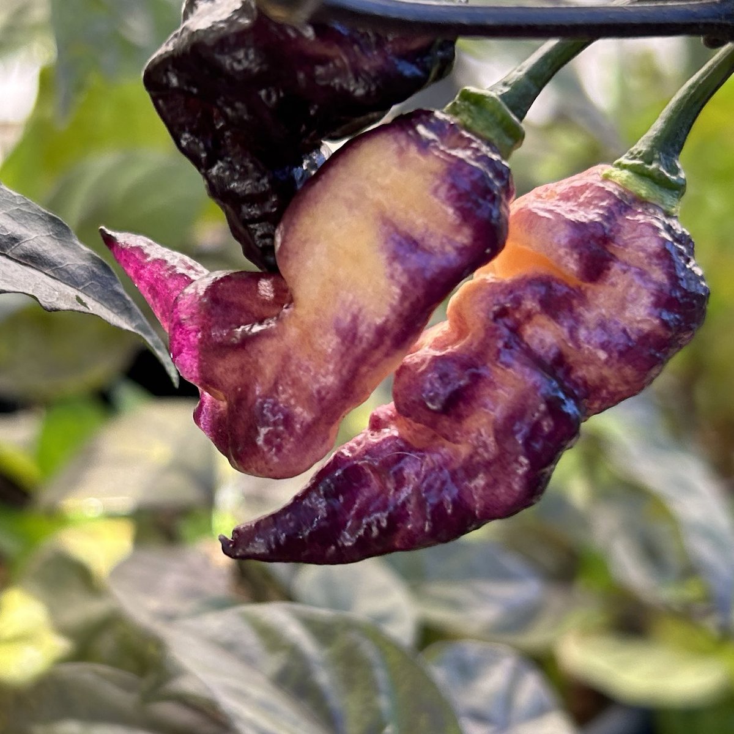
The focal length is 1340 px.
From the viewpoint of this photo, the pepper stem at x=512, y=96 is fifteen centimetres away.
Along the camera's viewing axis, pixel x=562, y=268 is fifteen centimetres out.
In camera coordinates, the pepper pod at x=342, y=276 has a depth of fourteen centimetres.
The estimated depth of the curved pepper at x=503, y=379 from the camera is fifteen centimetres.
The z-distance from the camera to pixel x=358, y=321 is fourteen centimetres.
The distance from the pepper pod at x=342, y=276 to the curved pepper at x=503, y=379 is two centimetres.
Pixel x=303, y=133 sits fifteen centimetres from the camera.
